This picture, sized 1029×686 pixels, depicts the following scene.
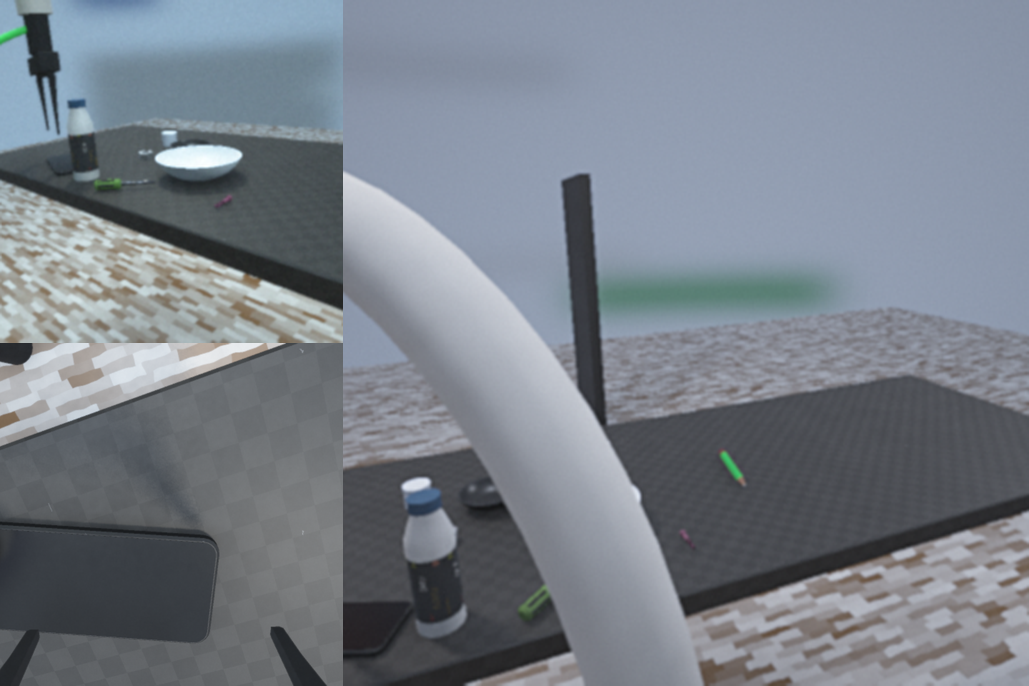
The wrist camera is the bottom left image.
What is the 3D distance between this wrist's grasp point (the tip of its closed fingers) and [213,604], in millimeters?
78

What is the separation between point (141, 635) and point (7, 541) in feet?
0.316

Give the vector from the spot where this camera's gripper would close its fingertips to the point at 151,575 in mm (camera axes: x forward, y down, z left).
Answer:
(55, -14, 5)

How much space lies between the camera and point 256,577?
216mm

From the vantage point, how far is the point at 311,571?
21.5 centimetres

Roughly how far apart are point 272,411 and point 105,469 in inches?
3.64

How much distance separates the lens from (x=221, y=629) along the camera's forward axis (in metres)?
0.227

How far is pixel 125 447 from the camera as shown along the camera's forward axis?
19.1 centimetres

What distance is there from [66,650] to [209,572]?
0.358 feet

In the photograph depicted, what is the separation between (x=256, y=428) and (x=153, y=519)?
0.074 m

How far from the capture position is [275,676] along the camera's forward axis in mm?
239

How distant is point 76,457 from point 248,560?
114mm

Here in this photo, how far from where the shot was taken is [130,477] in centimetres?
19.6

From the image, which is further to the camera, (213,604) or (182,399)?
(213,604)

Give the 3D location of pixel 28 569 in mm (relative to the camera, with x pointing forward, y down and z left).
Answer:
(204, 32, 83)

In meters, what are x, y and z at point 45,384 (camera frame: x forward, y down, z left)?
(0.901, -0.334, 0.323)

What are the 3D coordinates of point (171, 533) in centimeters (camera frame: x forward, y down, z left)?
(20.4, 1.1, 0.0)

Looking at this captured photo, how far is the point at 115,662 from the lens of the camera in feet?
0.770

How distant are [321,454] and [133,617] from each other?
14.0cm

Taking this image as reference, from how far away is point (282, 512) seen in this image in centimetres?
20.3

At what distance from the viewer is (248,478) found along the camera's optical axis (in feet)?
0.647
